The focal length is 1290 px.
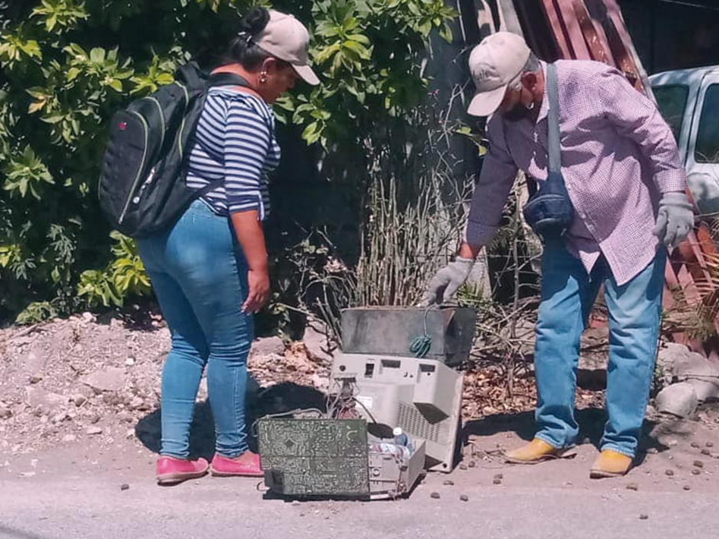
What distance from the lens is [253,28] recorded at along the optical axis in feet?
16.1

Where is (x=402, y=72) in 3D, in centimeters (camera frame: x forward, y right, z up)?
(647, 21, 99)

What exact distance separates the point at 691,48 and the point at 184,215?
387 inches

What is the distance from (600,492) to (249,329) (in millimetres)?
1507

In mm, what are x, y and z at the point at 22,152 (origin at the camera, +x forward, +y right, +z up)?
(6646, -1736, 604)

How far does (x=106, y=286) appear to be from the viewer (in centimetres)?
669

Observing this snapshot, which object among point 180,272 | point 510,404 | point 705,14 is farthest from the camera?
point 705,14

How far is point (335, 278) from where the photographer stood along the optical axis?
22.7ft

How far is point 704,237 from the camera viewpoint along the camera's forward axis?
6.73m

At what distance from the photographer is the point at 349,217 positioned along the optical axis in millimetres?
7109

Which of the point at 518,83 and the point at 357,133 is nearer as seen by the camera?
the point at 518,83

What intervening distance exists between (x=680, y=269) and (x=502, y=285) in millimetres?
943

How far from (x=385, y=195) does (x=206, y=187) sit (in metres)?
1.98

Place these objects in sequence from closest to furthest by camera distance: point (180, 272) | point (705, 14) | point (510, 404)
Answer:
point (180, 272) → point (510, 404) → point (705, 14)

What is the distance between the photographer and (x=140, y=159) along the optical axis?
4782mm

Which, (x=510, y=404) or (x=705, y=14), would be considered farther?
(x=705, y=14)

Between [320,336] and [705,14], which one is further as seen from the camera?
[705,14]

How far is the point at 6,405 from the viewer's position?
6.20m

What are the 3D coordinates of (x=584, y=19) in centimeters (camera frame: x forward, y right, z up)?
(722, 126, 140)

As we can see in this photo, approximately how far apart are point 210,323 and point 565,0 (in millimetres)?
3254

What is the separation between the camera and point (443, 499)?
4943 mm

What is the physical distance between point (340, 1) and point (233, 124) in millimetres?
1808

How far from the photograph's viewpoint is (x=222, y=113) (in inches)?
189
